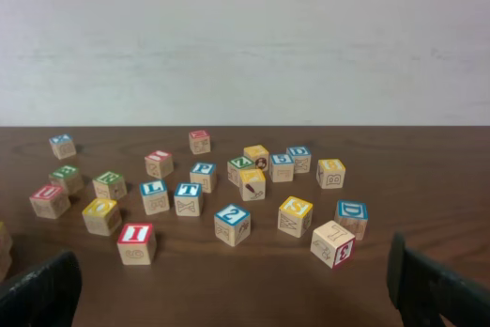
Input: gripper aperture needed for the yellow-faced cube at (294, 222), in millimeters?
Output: 37 millimetres
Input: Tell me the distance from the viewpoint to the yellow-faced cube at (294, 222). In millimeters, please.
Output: 341 millimetres
